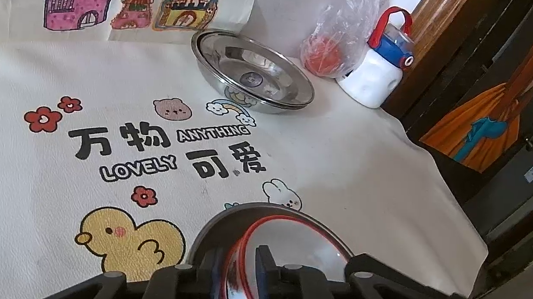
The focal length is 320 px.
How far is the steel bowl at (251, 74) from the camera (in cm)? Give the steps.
Physical size ≈ 15.8 cm
Opposite edges: (191, 44), (309, 103)
Size in pixels = √((309 − 191)² + (103 − 44)²) = 132 px
Depth = focal length × physical size ÷ size in pixels = 320 × 15.8 ÷ 132 = 38.3 cm
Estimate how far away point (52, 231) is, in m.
0.177
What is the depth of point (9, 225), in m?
0.162
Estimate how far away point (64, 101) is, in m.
0.248
